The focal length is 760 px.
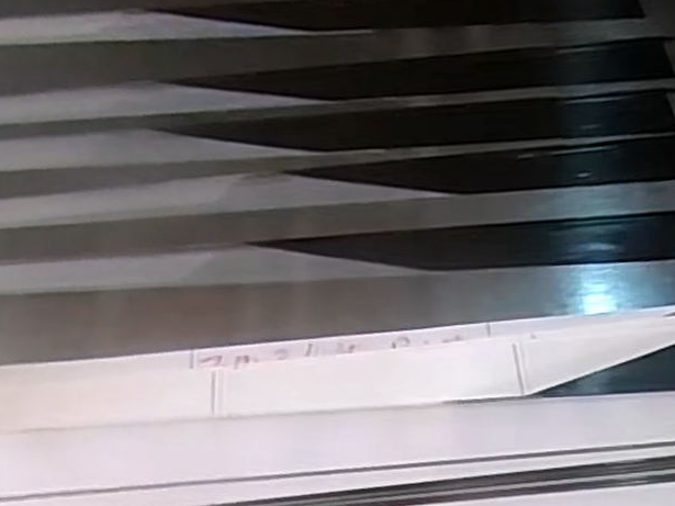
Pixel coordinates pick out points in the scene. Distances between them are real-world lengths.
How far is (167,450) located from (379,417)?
0.128 metres

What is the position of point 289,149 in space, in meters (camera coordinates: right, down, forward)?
(-0.035, -0.074, 0.549)

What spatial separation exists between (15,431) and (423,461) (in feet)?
0.801

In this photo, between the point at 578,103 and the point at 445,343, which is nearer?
the point at 445,343

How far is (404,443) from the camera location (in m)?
0.467

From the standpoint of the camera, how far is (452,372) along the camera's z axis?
47.0 centimetres

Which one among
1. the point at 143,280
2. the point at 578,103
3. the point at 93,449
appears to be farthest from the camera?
the point at 578,103

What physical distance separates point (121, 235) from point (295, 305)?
0.129 meters

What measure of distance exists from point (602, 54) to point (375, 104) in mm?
181

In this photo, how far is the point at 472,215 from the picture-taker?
522 millimetres

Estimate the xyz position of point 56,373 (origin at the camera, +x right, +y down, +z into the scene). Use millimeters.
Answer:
(-166, 71, 454)

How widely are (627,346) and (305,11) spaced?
13.73 inches

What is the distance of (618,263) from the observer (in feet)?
1.657

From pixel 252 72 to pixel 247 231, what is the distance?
14.7 cm

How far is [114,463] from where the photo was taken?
45.3cm

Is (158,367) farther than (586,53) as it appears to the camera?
No

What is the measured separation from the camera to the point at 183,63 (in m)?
0.588

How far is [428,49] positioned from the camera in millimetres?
596

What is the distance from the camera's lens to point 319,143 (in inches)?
21.71

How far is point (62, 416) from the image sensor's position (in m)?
0.457

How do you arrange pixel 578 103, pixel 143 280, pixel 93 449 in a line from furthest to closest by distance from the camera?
pixel 578 103
pixel 143 280
pixel 93 449

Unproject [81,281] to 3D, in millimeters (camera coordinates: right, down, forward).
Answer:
(-167, 19, 502)

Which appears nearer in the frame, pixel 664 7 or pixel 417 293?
pixel 417 293
